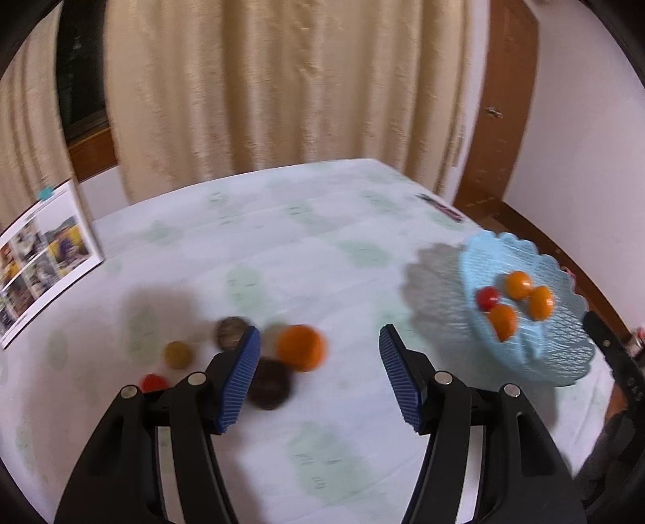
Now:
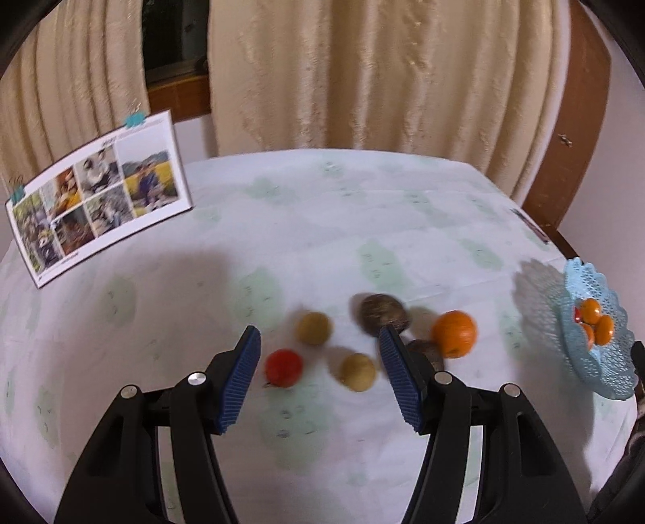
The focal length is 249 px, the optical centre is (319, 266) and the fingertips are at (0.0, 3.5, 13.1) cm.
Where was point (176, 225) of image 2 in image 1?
[91, 279]
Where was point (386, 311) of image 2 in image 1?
[227, 333]
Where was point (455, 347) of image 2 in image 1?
[299, 362]
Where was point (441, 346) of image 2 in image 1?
[285, 361]
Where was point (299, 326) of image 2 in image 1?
[167, 354]
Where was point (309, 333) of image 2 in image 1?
[174, 359]
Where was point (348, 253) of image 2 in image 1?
[216, 281]
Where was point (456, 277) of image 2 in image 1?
[327, 284]
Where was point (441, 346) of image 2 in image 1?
[286, 362]
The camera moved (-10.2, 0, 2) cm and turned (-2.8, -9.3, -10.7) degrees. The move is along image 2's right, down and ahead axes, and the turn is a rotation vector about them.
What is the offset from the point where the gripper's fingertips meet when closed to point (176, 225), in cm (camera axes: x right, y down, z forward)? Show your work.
In image 1: (91, 279)
Lens distortion: too large to triangulate
Depth: about 27.4 cm
Right of the camera: about -18.1 cm
Down from the camera: about -5.1 cm
Offset = (right, down, depth) - fingertips = (-18.1, -5.1, 27.4) - (0.0, 3.5, 13.1) = (-18.1, -8.6, 14.3) cm
Between the fingers? no
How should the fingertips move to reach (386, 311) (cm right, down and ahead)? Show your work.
In image 1: (227, 333)
Lens distortion: too large to triangulate
Depth: about 18.4 cm
Right of the camera: about 5.2 cm
Down from the camera: about 3.5 cm
Offset = (right, down, depth) - fingertips = (5.2, 3.5, 18.4) - (0.0, 3.5, 13.1) = (5.2, 0.0, 5.3) cm
Between the fingers? no
